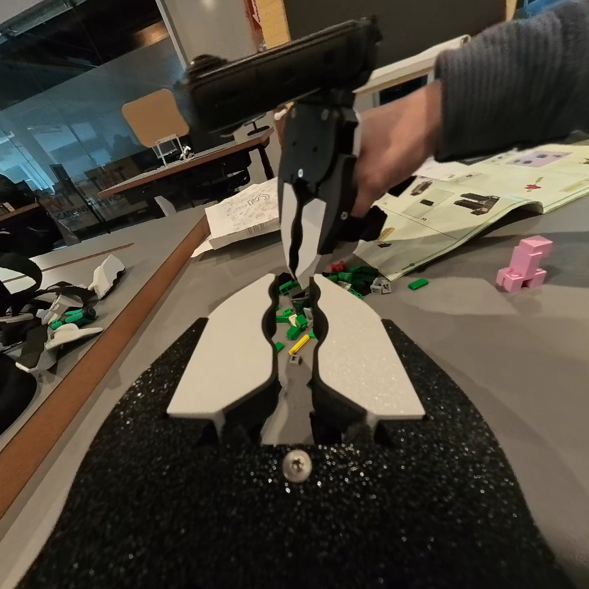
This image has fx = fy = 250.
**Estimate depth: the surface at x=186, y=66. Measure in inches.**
118.4 inches.

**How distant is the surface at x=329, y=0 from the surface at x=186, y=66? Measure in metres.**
That's roughly 3.814 metres.

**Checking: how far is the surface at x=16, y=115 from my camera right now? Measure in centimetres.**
Looks like 336.6 centimetres.

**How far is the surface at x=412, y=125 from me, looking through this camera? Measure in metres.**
It's 0.176 metres away.

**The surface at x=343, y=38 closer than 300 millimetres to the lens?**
Yes.

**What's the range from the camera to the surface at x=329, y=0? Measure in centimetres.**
34.7 centimetres or so.

